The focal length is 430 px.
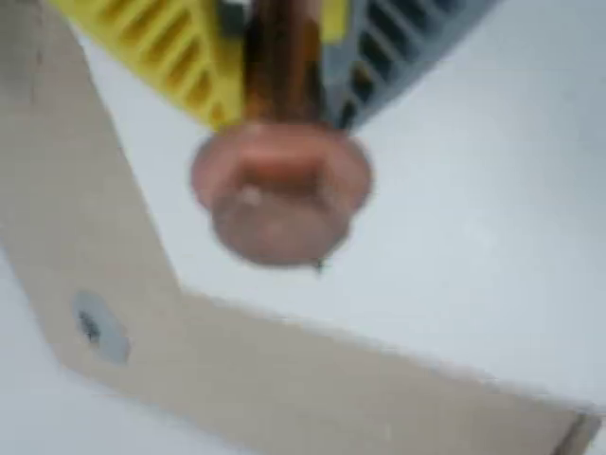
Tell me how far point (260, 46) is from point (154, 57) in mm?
31

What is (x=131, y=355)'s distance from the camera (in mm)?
282

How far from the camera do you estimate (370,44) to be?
0.372 ft

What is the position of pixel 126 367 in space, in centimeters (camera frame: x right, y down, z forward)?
(-11.9, 9.3, 28.9)

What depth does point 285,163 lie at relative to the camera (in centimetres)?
10.5

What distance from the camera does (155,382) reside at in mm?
286

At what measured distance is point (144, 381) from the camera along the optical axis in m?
0.290

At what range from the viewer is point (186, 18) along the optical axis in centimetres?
11.3

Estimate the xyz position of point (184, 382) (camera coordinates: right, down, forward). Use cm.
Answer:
(-7.6, 9.9, 27.7)

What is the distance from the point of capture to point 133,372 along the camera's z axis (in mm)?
289

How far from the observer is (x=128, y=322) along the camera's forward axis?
26.8cm
